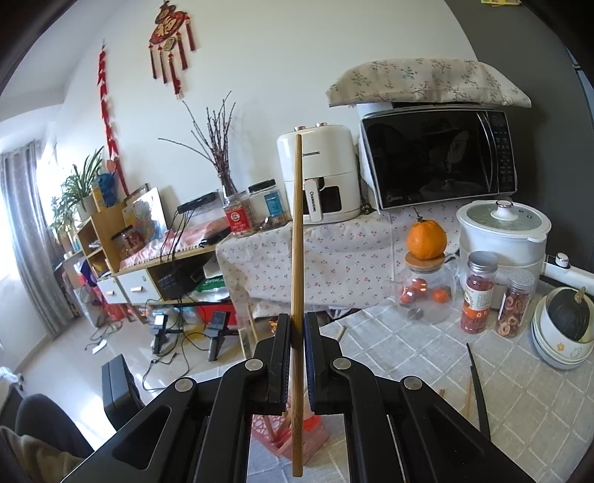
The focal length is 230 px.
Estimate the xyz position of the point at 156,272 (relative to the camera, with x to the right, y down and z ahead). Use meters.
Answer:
(-0.701, 0.055, 0.979)

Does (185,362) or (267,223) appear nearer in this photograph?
(267,223)

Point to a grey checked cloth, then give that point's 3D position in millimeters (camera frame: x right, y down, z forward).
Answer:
[426,356], at (223, 166, 327)

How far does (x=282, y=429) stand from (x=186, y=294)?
875 millimetres

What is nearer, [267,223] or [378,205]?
[378,205]

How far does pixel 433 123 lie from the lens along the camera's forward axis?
0.42 meters

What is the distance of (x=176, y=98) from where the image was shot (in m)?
0.81

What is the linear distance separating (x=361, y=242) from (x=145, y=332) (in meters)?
1.36

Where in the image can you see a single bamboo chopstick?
[296,237]

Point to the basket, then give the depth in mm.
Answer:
(316, 439), 231 mm

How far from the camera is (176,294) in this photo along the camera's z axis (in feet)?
3.16

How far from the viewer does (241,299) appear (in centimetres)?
81.2

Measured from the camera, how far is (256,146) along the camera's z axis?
0.87 m

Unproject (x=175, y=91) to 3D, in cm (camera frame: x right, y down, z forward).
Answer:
(-61.0, -83.8, 77.4)

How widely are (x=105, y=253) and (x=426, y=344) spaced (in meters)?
1.54

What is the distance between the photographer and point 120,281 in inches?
42.22

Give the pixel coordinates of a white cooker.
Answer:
(501,233)

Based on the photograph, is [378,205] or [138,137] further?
[138,137]

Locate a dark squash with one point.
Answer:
(564, 327)

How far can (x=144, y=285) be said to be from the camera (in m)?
1.01

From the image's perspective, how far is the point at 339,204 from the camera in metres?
0.64

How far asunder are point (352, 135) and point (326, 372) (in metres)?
0.74
